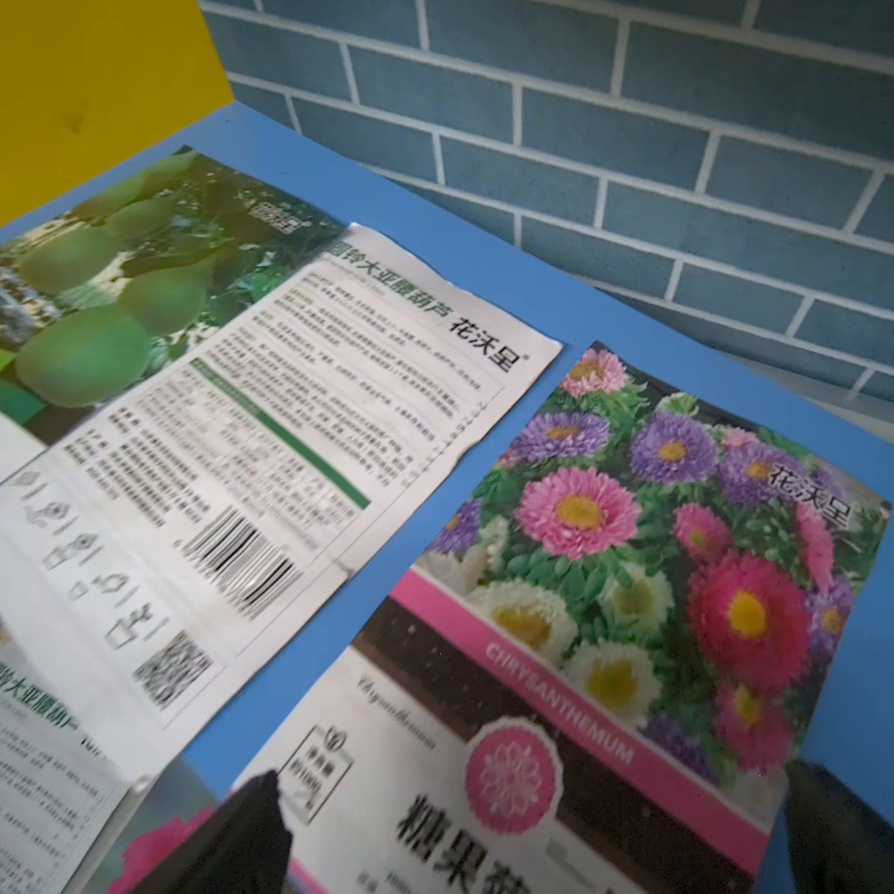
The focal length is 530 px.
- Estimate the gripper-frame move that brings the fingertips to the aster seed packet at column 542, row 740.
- right: 0.005 metres, then down: 0.030 metres, then forward: 0.035 metres
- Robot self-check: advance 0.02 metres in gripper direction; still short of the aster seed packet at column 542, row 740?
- yep
